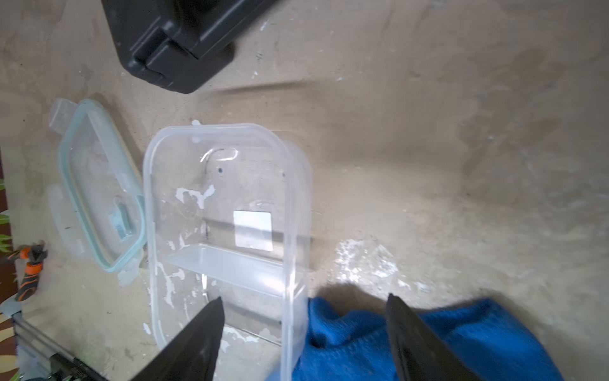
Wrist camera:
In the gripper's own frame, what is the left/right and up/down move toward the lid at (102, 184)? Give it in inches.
11.5 inches left and 1.7 inches down
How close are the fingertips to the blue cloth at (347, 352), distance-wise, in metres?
0.094 metres
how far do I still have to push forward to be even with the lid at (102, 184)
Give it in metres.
0.214 metres
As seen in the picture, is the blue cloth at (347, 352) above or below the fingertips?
below
